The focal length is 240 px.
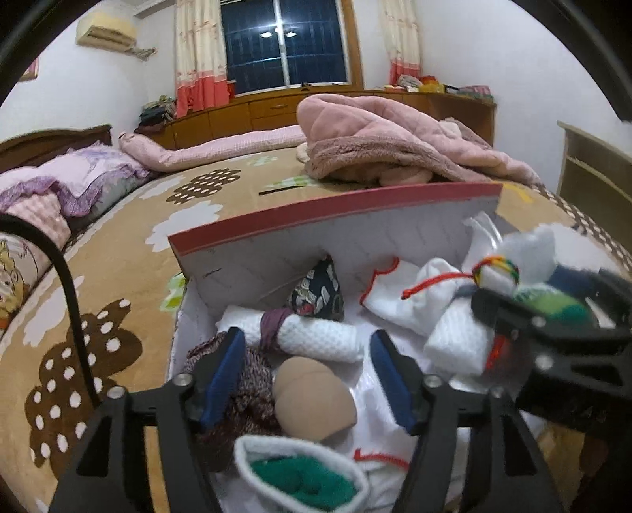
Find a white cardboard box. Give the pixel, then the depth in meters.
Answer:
[253,268], 0.160 meters

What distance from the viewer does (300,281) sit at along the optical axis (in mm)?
177

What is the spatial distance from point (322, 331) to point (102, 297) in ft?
1.085

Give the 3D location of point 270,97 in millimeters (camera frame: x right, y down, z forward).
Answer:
(-310, -1546, 1745)

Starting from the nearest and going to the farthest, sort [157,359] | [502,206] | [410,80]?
[157,359] < [502,206] < [410,80]

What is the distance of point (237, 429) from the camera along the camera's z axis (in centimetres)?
9.3

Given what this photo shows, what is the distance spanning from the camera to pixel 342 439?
11.1 centimetres

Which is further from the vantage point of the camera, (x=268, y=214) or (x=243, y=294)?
(x=243, y=294)

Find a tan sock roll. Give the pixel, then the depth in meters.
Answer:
[312,395], 0.104 meters

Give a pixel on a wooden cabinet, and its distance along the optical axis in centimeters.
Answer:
(237, 115), 178.4 centimeters

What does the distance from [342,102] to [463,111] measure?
6.181 ft

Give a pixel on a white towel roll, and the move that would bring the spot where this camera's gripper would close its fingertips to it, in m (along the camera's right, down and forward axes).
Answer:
[320,339], offset (0.009, 0.006, 0.006)

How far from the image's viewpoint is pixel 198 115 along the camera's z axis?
1728mm

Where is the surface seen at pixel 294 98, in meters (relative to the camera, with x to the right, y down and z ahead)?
(-0.095, -1.532, 1.769)

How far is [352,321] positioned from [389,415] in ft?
0.255

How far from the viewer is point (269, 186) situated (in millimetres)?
483

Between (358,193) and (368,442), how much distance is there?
15.1 cm

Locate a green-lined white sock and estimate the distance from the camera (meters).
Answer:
[304, 474], 0.068 meters

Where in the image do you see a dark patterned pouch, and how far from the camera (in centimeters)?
(320, 292), 15.1 centimeters

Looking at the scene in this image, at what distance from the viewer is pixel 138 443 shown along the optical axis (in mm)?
49

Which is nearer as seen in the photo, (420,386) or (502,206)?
(420,386)

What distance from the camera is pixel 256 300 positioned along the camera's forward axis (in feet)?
0.581

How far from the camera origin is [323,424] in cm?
9.3
